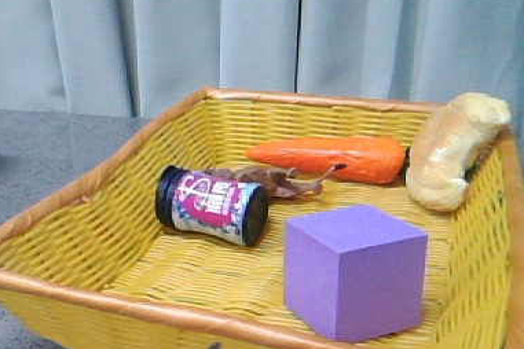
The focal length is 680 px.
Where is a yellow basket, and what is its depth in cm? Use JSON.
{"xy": [168, 307], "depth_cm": 32.3}
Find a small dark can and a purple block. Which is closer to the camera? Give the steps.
Small dark can: at (198, 201), depth ≈ 50.7 cm
Purple block: at (354, 265), depth ≈ 37.3 cm
Comparison: 37.3 < 50.7
Answer: purple block
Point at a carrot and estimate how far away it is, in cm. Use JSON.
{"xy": [373, 158], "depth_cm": 59.0}
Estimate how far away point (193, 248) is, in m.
0.517
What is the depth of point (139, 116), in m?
0.826
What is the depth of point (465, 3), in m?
0.682
